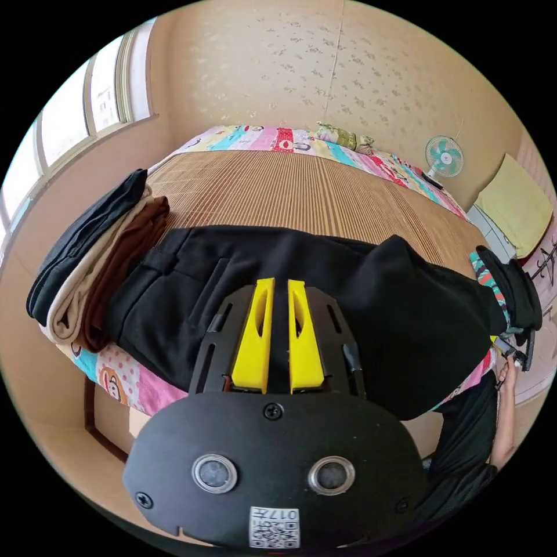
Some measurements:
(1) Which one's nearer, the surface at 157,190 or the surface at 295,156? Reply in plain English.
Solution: The surface at 157,190 and the surface at 295,156 differ in depth, and the closer of them is the surface at 157,190.
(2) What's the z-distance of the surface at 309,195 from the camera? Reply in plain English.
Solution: From the viewpoint of this photo, the surface at 309,195 is 15.7 inches away.
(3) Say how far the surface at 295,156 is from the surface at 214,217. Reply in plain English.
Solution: The real-world distance between the surface at 295,156 and the surface at 214,217 is approximately 19.7 inches.
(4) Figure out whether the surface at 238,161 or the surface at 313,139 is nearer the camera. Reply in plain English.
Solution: Out of the surface at 313,139 and the surface at 238,161, closest to the camera is the surface at 238,161.
